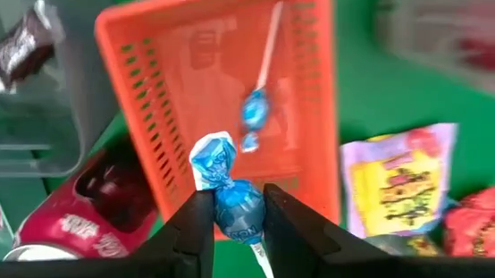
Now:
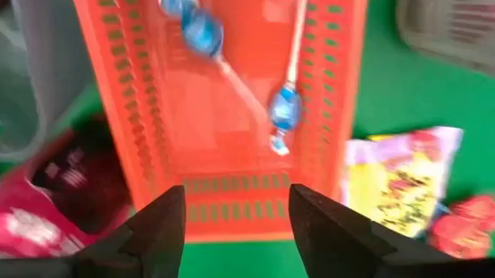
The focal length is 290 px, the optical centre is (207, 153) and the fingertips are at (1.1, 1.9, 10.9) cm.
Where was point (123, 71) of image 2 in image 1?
[144, 100]
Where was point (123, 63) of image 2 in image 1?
[143, 94]
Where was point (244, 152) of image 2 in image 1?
[254, 159]
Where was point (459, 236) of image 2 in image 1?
[472, 228]
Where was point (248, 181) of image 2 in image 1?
[261, 185]
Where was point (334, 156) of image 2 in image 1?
[325, 157]
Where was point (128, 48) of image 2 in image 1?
[146, 81]
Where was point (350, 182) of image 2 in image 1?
[353, 181]
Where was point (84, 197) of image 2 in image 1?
[118, 204]
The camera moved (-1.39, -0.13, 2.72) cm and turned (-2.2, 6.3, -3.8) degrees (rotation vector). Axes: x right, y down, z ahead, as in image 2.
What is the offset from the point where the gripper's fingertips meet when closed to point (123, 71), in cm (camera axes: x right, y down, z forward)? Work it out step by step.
Same point in image 1: (144, 100)
Lens distortion: small
Without the rotation = (144, 100) rotated by (2.2, -6.3, 3.8) degrees = (113, 81)
Parallax in x = 113 - 123 = -10 px
Pixels from centre = 113 - 207 = -94 px
Depth = (focal length * move right - pixels from centre * move ahead) / parallax = (290 * (-1.39) - (-94) * 2.72) / (-10) = (-403.1 - (-255.68)) / (-10) = -147.42 / (-10) = 14.7 cm
Right of the camera = (x - centre x) * depth / focal length = (123 - 207) * 14.7 / 290 = -4.3 cm
Down from the camera = (y - centre y) * depth / focal length = (71 - 153) * 14.7 / 290 = -4.2 cm
Offset = (right, down, depth) - fingertips = (-4.3, -4.2, 14.7) - (1.1, 1.9, 10.9) = (-5.4, -6.1, 3.8) cm
Between the fingers? no
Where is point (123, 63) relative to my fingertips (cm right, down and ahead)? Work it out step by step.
Same point in image 1: (143, 94)
Lens distortion: small, but the parallax is too slight for a reliable depth
Depth ≈ 14.5 cm
Right of the camera = (x - centre x) * depth / focal length = (123 - 207) * 14.5 / 290 = -4.2 cm
Down from the camera = (y - centre y) * depth / focal length = (63 - 153) * 14.5 / 290 = -4.5 cm
Offset = (right, down, depth) - fingertips = (-4.2, -4.5, 14.5) - (1.1, 1.9, 10.9) = (-5.3, -6.4, 3.6) cm
Between the fingers? no
